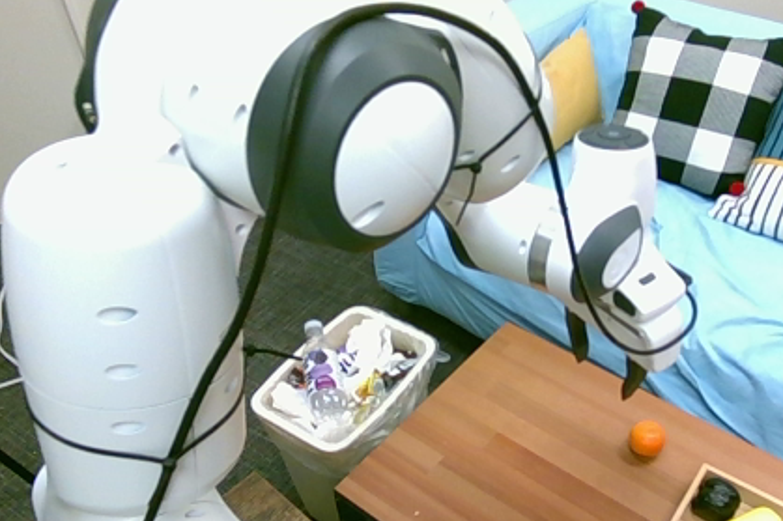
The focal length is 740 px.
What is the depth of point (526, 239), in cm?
70.9
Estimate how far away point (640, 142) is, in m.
0.71
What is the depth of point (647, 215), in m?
0.75
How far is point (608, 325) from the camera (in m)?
0.87
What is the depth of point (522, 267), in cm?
72.4
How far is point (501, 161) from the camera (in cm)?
50.1
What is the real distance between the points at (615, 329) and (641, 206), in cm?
17.1
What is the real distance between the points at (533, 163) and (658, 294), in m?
0.31
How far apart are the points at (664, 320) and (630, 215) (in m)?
0.14
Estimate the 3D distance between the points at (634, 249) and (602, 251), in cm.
5.6
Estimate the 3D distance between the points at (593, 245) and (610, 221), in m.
0.03
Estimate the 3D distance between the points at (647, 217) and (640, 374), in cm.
21.9
